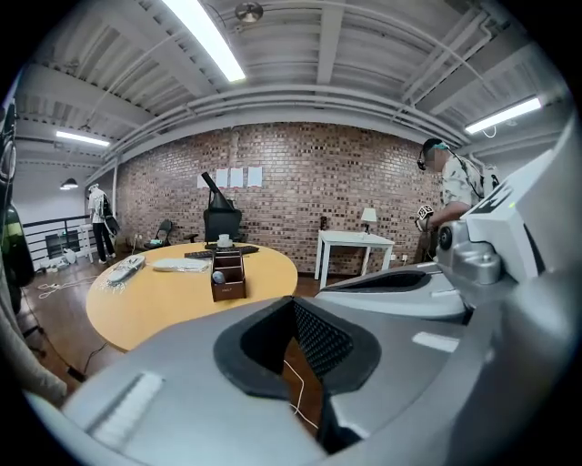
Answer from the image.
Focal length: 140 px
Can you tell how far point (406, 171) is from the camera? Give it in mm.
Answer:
I'd estimate 1787 millimetres.
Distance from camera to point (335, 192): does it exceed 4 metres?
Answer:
no
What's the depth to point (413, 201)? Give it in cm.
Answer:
184.8 centimetres or so.
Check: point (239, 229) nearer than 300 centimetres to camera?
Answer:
yes
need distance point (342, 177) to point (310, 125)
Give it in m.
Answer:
That's roughly 0.955 metres.
